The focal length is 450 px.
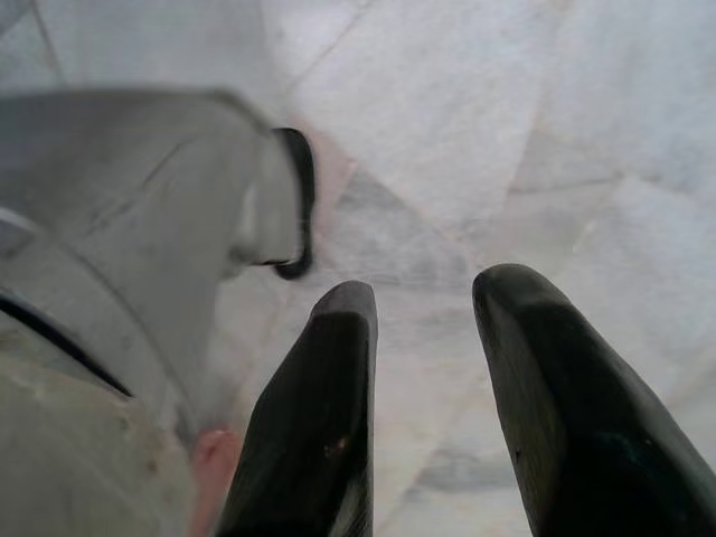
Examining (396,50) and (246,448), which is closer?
(246,448)

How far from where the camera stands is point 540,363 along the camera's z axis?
0.215 ft

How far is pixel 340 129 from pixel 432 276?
0.771 ft

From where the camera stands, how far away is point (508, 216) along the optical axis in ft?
1.997

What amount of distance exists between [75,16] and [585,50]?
0.613 meters

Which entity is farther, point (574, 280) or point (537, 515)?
point (574, 280)

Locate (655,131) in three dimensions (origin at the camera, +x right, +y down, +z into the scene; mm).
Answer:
(391, -169, 585)

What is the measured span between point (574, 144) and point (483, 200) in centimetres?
13.6

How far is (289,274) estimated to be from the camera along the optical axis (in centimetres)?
62.0

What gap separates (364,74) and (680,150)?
1.421 feet

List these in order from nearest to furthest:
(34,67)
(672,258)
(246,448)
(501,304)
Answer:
1. (246,448)
2. (501,304)
3. (34,67)
4. (672,258)

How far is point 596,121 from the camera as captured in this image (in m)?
0.578

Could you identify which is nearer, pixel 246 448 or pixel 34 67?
pixel 246 448

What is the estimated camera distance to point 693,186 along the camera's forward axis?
0.609 metres

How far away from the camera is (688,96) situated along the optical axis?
574 millimetres

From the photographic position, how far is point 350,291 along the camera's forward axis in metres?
0.090

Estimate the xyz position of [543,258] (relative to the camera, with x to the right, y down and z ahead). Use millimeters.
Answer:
(261, -2, 628)

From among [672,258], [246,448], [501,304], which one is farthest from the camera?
[672,258]

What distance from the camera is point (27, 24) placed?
1.716ft

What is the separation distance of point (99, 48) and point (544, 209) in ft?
1.955

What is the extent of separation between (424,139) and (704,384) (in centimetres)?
59.0

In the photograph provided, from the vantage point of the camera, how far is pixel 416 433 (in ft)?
2.309

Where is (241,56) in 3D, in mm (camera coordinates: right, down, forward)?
(-140, -247, 541)
